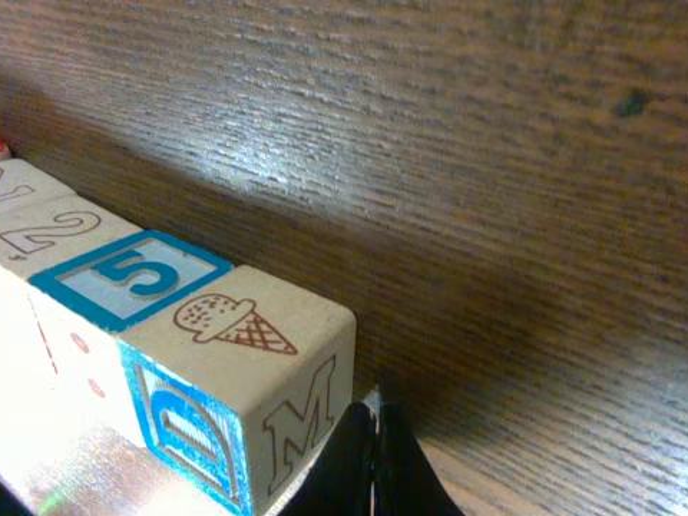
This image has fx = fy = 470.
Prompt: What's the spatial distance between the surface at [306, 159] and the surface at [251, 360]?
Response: ~1.4 inches.

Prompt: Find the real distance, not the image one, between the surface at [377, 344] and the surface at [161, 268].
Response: ~1.9 inches.

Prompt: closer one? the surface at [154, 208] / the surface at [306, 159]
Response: The surface at [306, 159].

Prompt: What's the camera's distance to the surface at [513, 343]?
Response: ~2.8 inches.

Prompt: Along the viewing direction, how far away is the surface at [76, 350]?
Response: ~3.7 inches.

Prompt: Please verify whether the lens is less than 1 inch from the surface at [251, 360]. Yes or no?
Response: No.

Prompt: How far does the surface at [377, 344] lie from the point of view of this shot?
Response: ~3.5 inches.

